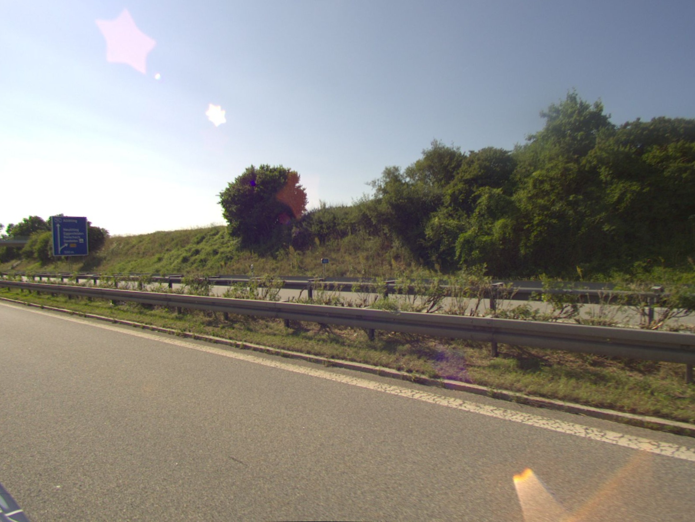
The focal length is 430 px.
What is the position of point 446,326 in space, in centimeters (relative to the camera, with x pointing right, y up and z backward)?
(132, -84, -590)

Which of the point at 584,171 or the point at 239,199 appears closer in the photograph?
the point at 584,171

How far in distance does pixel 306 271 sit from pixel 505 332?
1033 inches

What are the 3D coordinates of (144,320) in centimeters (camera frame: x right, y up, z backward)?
(-524, -149, -1087)

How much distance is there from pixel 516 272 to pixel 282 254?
18614 millimetres

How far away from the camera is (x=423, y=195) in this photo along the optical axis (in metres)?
26.8

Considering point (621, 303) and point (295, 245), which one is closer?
point (621, 303)

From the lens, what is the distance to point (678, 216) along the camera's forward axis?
68.6 ft

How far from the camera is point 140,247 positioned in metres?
56.4

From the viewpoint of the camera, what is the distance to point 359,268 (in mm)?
28626

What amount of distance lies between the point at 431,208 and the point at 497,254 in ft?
19.6

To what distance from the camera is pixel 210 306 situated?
30.6 feet

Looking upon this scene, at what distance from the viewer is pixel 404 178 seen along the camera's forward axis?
3143cm

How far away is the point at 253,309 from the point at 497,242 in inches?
650

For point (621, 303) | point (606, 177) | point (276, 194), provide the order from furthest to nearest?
point (276, 194) → point (606, 177) → point (621, 303)

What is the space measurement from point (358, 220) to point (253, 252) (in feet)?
36.0

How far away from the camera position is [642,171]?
20.6 m

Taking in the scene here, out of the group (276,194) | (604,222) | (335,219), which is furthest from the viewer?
(276,194)

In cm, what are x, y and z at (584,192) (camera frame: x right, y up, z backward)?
(1123, 319, -2128)

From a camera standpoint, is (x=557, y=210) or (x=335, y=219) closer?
(x=557, y=210)

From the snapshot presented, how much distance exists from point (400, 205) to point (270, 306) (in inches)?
763

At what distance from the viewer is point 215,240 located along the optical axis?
45.2 m

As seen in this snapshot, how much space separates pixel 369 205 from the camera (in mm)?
27987
